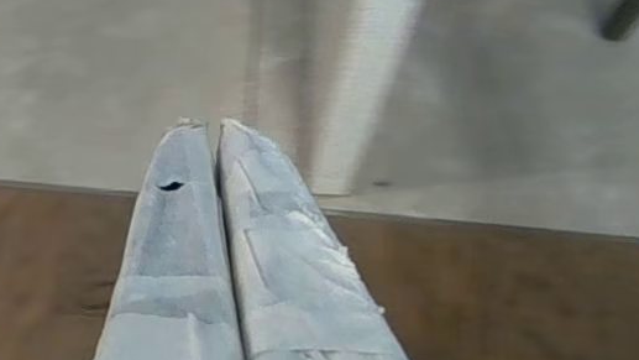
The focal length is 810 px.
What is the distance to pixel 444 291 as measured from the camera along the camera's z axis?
31.35 inches

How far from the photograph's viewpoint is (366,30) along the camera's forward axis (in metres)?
0.619

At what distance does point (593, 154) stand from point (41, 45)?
0.598 m

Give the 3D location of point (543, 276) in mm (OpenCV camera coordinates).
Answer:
(203, 91, 822)

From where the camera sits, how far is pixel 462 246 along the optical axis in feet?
2.702

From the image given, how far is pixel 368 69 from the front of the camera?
2.161 feet

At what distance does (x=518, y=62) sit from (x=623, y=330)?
312mm

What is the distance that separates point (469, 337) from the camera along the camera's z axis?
77.7 centimetres

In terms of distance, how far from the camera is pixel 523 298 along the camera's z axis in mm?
806

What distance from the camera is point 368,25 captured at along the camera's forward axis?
2.011ft

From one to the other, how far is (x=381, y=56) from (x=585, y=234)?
1.079 feet

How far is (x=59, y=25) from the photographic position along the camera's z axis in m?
0.887

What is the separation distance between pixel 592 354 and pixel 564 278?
0.074 m

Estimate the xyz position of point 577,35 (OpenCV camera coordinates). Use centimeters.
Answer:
(28.0, -16.2, 99.2)

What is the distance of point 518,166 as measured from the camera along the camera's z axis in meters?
0.883

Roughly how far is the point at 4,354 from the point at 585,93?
66.5cm

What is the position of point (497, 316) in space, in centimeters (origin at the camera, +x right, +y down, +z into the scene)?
(15.7, 12.5, 79.2)
